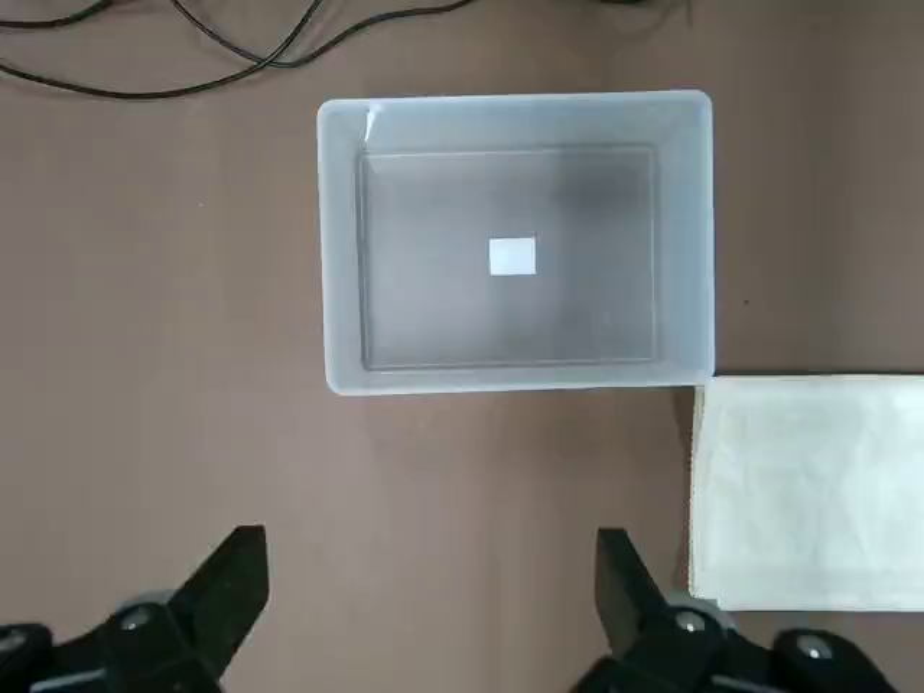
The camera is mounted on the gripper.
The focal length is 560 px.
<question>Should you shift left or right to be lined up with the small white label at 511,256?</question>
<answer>right</answer>
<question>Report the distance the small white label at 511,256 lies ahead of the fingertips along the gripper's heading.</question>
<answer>approximately 422 millimetres</answer>
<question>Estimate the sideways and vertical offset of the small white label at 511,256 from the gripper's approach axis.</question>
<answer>right by 48 millimetres; up by 97 millimetres</answer>
